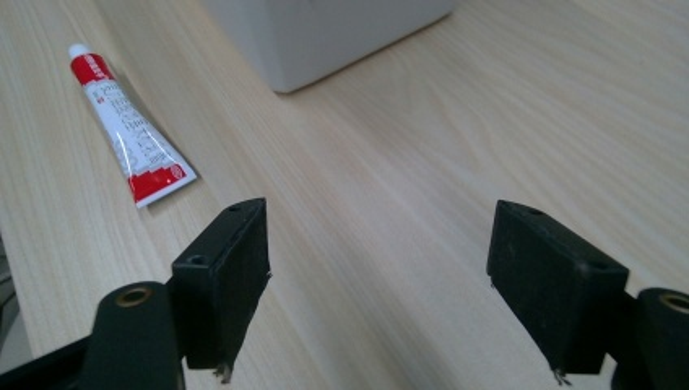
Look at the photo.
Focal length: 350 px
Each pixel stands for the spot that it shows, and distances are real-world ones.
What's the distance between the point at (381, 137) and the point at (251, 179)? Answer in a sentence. They're about 8 centimetres apart.
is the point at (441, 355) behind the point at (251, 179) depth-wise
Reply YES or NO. NO.
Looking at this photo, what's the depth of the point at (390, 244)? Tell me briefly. Estimated at 18 centimetres.
